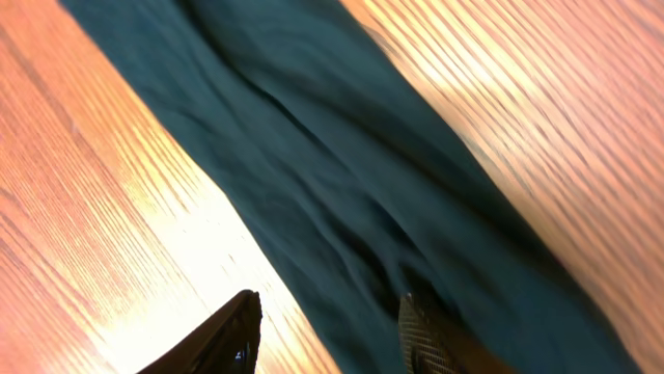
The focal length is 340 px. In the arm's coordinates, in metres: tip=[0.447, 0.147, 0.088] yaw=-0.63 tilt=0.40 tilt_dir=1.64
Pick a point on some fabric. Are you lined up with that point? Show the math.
Fabric: pixel (379, 216)
Spot straight below the gripper: (374, 228)
Error right in the picture ≈ 0.002 m
Error up in the picture ≈ 0.007 m
Picture right, in the arm's axes = (cos(yaw), sin(yaw)) = (cos(-0.63), sin(-0.63)) = (0.808, -0.589)
Picture up, in the arm's axes = (-sin(yaw), cos(yaw)) = (0.589, 0.808)
Move = error right × picture right + error up × picture up = 0.002 × (0.808, -0.589) + 0.007 × (0.589, 0.808) = (0.006, 0.004) m
Target = tip + move = (0.447, 0.147) + (0.006, 0.004) = (0.453, 0.151) m
Length of the move = √(0.006² + 0.004²) = 0.007 m
Lined up (within 0.02 m)? 0.007 < 0.02, so yes
